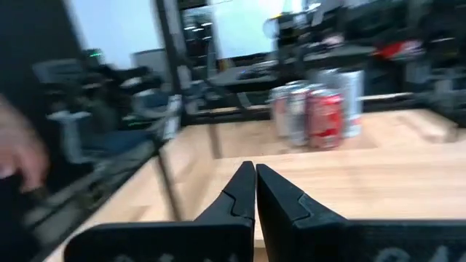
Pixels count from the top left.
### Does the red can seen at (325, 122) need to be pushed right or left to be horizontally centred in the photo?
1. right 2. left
2

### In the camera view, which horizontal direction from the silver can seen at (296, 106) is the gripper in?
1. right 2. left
2

